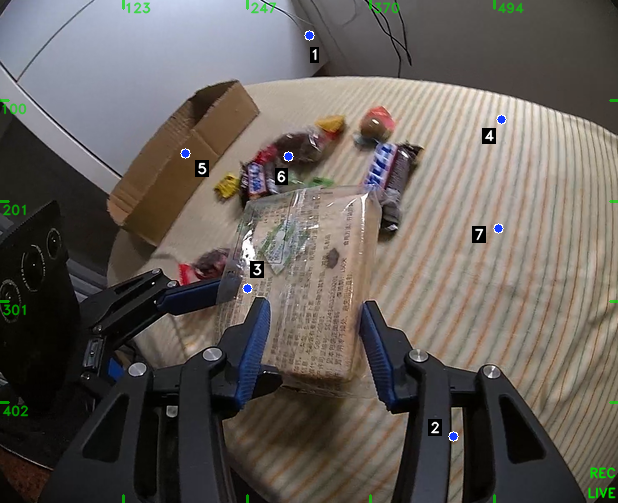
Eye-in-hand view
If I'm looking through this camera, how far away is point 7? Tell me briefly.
14.0 centimetres or so.
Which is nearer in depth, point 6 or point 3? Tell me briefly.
Should be point 3.
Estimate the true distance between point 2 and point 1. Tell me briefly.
That's roughly 81.6 centimetres.
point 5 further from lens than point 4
Yes
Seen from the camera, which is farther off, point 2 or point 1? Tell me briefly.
The more distant is point 1.
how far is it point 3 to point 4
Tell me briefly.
Straight line: 25.8 centimetres.
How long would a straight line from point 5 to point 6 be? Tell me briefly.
roughly 14.6 centimetres
